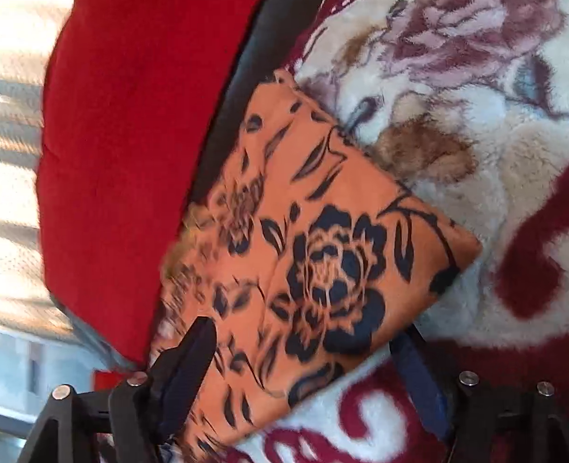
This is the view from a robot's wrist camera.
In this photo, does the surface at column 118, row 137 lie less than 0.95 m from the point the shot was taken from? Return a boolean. True
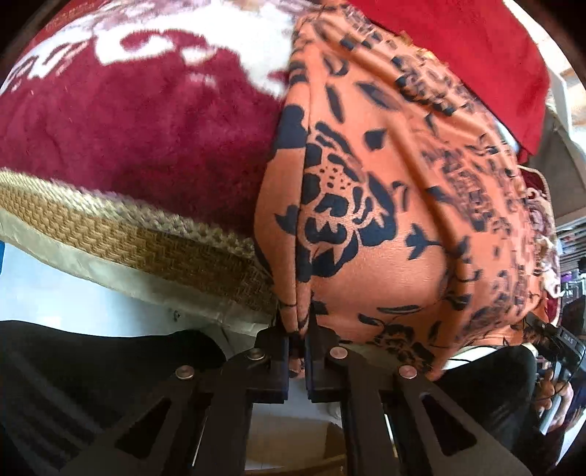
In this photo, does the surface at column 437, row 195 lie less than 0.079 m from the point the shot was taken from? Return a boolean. False
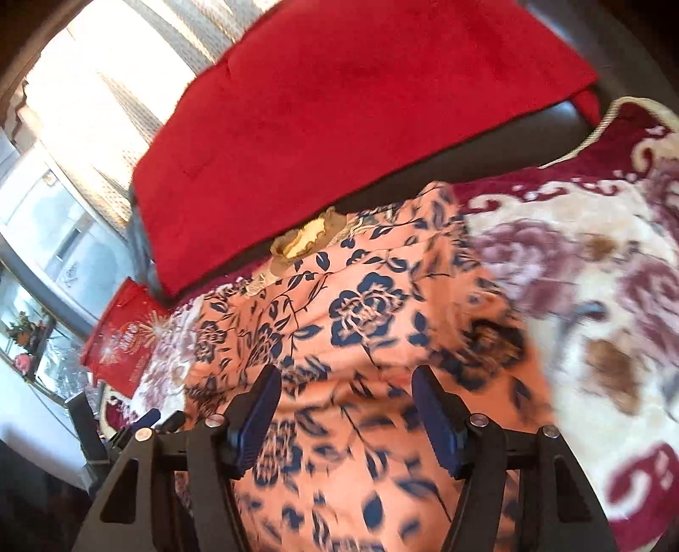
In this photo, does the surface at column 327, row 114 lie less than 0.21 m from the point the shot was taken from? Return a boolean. False
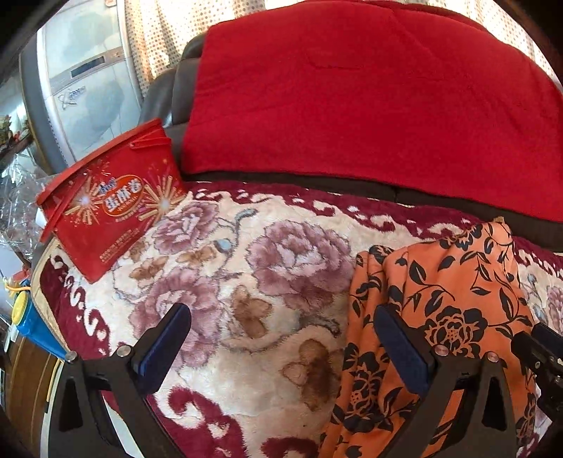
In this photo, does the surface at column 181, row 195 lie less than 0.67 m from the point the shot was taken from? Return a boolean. True
